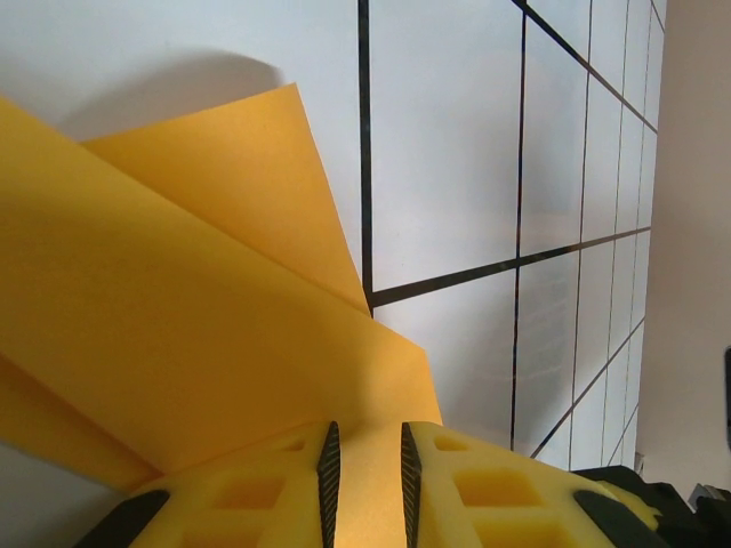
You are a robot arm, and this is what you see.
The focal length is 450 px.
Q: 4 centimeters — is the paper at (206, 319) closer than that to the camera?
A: No.
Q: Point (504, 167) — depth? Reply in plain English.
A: About 17.0 centimeters.
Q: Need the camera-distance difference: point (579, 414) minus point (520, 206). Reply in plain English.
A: Point (579, 414) sits 10.9 centimeters further back.
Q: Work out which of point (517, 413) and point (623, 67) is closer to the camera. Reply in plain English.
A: Point (517, 413) is nearer.
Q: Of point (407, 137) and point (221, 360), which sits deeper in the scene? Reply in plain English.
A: Probably point (407, 137).
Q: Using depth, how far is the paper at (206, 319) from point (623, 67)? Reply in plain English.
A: That's roughly 36.4 centimeters.
